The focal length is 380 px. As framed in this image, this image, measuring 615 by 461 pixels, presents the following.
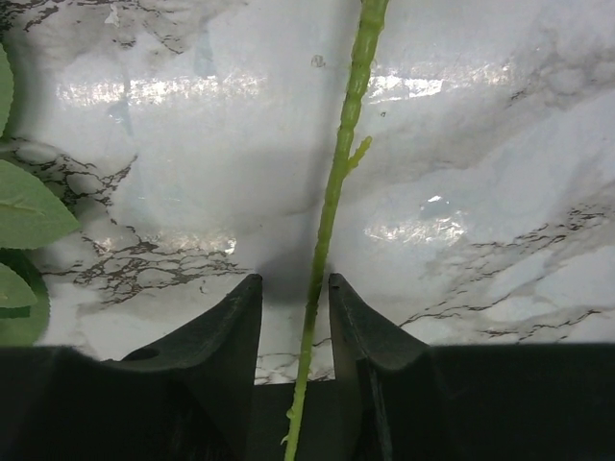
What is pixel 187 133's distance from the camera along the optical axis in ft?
0.429

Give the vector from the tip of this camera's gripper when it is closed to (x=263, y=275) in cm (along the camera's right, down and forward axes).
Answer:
(-1.3, -0.2, 0.3)

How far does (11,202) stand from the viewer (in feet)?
0.413

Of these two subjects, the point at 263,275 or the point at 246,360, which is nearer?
the point at 246,360

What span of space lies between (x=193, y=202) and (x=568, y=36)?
0.456 feet

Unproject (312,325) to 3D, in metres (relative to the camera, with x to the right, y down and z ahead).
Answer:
(0.001, 0.039, 0.159)

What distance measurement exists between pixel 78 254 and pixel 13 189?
0.034 meters

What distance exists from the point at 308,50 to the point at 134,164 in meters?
0.073

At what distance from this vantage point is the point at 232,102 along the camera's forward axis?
0.127 meters

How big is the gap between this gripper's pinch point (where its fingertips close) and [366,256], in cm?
3.0

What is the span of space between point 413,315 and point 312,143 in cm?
8.4

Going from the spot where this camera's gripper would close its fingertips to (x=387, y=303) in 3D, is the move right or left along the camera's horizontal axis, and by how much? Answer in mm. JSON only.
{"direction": "right", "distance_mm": 38}

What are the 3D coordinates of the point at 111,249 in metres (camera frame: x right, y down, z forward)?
(-0.078, 0.007, 0.147)

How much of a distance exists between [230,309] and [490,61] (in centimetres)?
11.5

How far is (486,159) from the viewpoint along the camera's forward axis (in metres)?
0.136

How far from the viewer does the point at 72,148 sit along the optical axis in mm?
132

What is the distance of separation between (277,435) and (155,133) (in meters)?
0.147

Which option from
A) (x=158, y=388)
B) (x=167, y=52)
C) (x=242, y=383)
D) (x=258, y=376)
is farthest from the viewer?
(x=258, y=376)

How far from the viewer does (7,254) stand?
0.453ft

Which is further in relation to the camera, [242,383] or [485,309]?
[485,309]

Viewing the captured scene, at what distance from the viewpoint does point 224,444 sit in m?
0.077

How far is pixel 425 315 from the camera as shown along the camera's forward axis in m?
0.160

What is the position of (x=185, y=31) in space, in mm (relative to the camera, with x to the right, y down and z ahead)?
(-40, -64, 119)

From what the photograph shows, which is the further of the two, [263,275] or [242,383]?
[263,275]

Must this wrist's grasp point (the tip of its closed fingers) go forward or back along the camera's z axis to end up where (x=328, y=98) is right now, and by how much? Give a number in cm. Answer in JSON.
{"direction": "back", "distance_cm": 2.2}

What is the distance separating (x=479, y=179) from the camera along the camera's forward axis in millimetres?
138

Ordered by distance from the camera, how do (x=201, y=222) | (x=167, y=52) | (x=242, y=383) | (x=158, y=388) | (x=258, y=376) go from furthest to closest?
(x=258, y=376), (x=201, y=222), (x=167, y=52), (x=242, y=383), (x=158, y=388)
